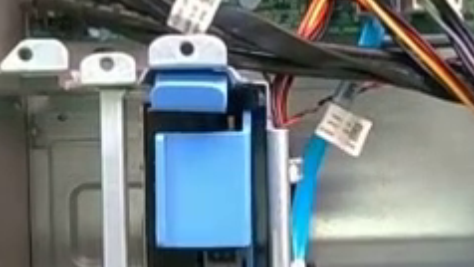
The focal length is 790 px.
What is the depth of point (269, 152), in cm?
18.9
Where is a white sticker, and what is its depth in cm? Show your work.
Pixel: (341, 128)
Edge pixels: (320, 118), (365, 140)
Size in pixels = √((365 − 320)² + (140 − 118)²) = 50 px
Physical size ≈ 1.8 cm
Depth = focal length × physical size ÷ size in pixels = 790 × 1.8 ÷ 50 = 28.4 cm
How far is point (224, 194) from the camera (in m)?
0.178
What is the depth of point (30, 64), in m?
0.174
